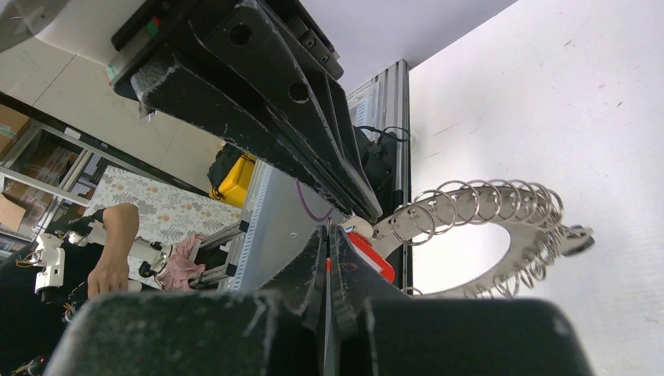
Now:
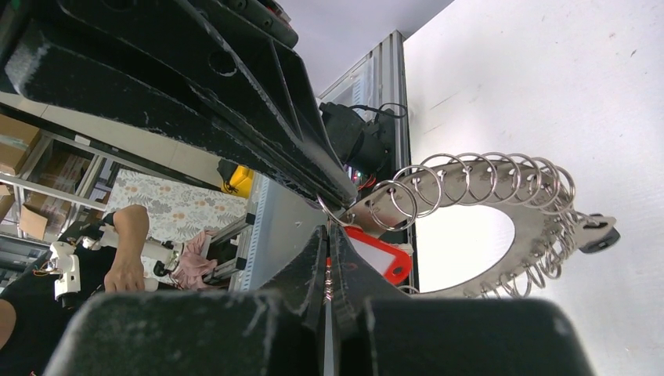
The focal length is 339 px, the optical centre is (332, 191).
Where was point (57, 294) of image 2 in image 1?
[38, 288]
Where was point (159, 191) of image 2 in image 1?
[146, 191]
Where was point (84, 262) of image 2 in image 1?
[69, 256]
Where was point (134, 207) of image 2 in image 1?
[125, 206]
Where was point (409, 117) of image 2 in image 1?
[411, 141]
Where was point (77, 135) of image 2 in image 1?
[67, 127]
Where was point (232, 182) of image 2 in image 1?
[221, 189]
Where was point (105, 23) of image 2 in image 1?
[224, 49]
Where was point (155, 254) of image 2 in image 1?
[142, 254]
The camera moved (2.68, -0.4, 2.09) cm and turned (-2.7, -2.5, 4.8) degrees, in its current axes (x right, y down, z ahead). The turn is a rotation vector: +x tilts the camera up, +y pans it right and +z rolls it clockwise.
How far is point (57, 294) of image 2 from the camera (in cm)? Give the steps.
Match in image 1: (38, 288)
Lens distortion: small
Without the rotation = (38, 288) rotated by (2.7, 2.5, -4.8) degrees = (75, 290)
Shift in x = 75 - 57 = 18 px
Pixels from centre = 75 - 332 = -257 px
Depth = (focal length * move right - pixels from centre * move ahead) / shift = (339 * 2.68 - (-257) * 2.09) / 18 = (908.52 - (-537.13)) / 18 = 1445.65 / 18 = 80.3 cm
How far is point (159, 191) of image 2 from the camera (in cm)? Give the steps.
Match in image 1: (146, 191)
Lens distortion: small
Without the rotation = (146, 191) rotated by (2.7, 2.5, -4.8) degrees = (165, 190)
Shift in x = 165 - 159 = 6 px, too small to triangulate
Depth by eye ≈ 241.3 cm
